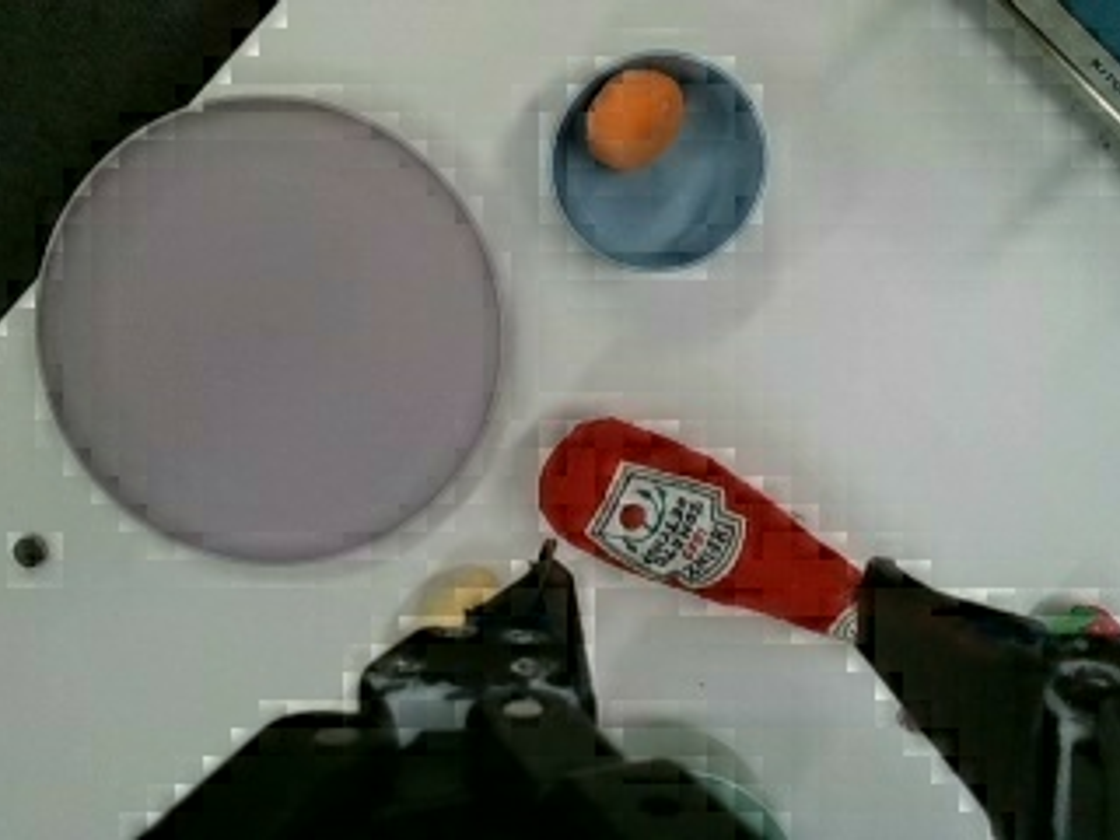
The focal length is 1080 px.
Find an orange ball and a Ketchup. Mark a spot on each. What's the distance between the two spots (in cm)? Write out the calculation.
Orange ball: pixel (635, 113), depth ≈ 56.1 cm
Ketchup: pixel (691, 533), depth ≈ 54.7 cm
Offset in the image plane ≈ 21.8 cm
Depth offset = 56.1 - 54.7 = 1.4 cm
Straight-line distance = sqrt(offset in the image plane^2 + depth offset^2) = sqrt(21.8^2 + 1.4^2) = 21.8 cm
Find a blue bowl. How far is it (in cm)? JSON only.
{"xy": [666, 166], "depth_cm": 57.2}
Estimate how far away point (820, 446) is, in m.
0.593
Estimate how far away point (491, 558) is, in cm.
58.3
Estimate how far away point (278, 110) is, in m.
0.566
